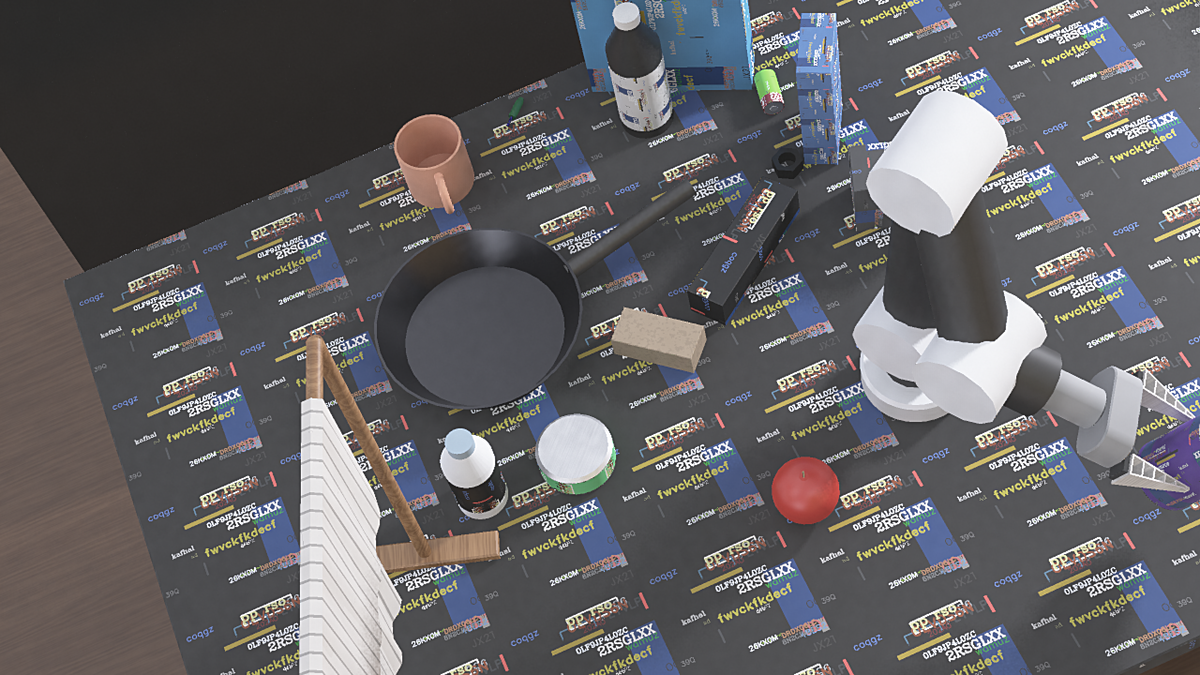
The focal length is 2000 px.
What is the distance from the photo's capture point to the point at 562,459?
215.8 cm

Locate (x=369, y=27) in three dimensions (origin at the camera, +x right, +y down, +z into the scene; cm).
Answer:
(-29.3, -39.4, 254.1)

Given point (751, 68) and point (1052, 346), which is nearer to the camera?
point (1052, 346)

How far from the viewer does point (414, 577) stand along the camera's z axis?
7.055 feet

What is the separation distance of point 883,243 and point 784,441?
276 millimetres

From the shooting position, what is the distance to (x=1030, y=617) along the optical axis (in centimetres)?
202.7

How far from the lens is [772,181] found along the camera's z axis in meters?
2.293

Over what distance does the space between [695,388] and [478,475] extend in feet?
0.910

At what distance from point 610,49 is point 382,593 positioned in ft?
2.299

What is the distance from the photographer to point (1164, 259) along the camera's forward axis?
221.7cm

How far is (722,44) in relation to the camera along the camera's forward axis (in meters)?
2.351

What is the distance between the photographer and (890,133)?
92.82 inches

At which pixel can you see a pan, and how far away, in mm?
(491, 310), 2307 mm

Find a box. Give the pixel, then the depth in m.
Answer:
[743,250], 2.251 m

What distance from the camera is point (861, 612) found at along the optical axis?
2.056m

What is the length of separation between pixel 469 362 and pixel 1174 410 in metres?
0.778

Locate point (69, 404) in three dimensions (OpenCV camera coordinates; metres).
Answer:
(-0.865, 0.109, 3.261)

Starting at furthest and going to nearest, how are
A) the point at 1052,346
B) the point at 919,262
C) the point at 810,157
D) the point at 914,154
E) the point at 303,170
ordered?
the point at 303,170 > the point at 810,157 > the point at 1052,346 > the point at 919,262 > the point at 914,154

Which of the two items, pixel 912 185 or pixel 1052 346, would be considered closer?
pixel 912 185
